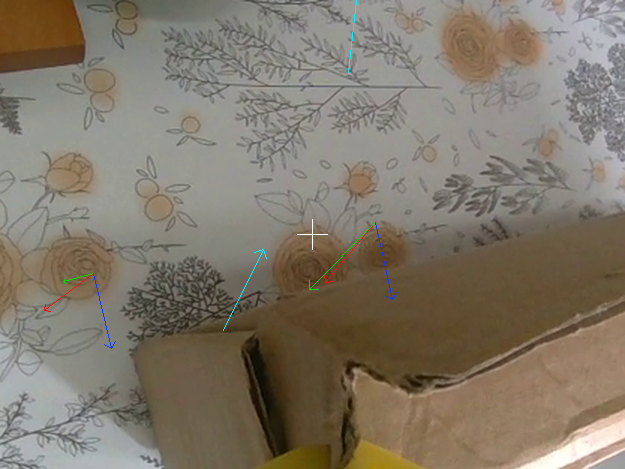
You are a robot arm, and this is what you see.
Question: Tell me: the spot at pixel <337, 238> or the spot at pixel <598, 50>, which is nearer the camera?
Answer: The closer one is the spot at pixel <337, 238>.

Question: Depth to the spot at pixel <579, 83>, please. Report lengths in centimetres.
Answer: Depth: 38.6 centimeters.

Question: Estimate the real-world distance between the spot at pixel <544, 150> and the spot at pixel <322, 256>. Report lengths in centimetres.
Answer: It comes to 17.0 centimeters.

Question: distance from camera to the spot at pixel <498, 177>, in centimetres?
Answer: It's roughly 34.5 centimeters from the lens.

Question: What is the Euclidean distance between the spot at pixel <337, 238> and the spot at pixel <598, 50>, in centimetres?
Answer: About 24.8 centimeters apart.

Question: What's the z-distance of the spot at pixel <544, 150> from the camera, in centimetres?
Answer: It's 36.4 centimeters away.

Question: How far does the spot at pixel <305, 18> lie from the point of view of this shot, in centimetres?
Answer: The camera is 30.9 centimeters from the spot at pixel <305, 18>.

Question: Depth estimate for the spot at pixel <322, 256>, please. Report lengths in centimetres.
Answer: The depth is 29.1 centimeters.

